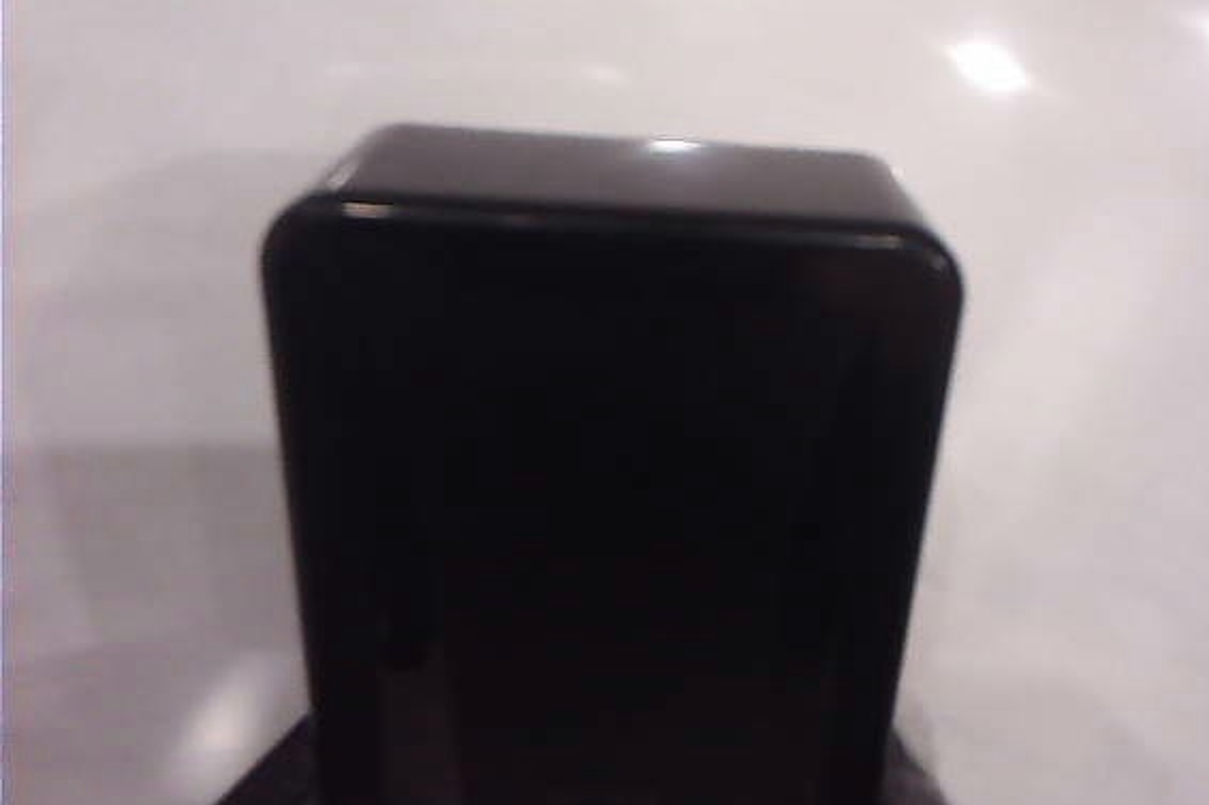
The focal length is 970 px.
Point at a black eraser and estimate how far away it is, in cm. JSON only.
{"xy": [609, 502], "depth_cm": 7.5}
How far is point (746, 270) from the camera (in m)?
0.068
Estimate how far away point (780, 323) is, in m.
0.070
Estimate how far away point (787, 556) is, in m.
0.076
